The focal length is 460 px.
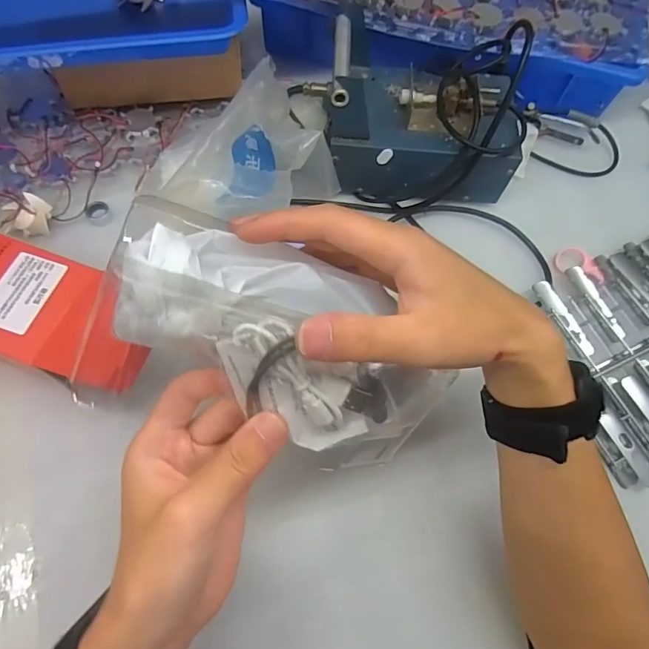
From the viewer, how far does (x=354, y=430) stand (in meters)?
0.233

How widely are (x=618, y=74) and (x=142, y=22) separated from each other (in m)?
0.484

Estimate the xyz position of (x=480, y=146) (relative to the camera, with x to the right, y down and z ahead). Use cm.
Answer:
(13.9, -15.9, 41.1)

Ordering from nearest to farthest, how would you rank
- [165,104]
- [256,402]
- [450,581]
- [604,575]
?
[256,402] → [604,575] → [450,581] → [165,104]

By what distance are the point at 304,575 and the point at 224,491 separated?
18.1cm

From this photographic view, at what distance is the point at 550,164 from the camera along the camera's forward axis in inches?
20.01

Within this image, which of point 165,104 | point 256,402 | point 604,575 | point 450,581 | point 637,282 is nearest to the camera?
point 256,402

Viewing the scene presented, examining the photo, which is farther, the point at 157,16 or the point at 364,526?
the point at 157,16

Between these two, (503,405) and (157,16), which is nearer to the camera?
(503,405)

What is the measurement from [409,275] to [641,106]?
21.08 inches

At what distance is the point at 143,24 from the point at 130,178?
5.96 inches

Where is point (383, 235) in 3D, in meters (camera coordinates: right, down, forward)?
(0.027, -0.040, 0.209)

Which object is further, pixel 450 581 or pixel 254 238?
pixel 450 581

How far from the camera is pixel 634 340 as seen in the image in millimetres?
413

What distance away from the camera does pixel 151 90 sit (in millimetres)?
505

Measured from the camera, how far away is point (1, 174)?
45.0 cm

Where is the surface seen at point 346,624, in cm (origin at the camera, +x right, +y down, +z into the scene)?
(1.6, 21.9, 33.5)

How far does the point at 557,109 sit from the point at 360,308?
0.440 meters

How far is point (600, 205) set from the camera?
19.39 inches

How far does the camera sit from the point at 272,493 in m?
0.353

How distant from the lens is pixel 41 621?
1.030 feet

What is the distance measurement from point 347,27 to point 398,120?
0.092 meters

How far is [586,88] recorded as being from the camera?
49.4 cm
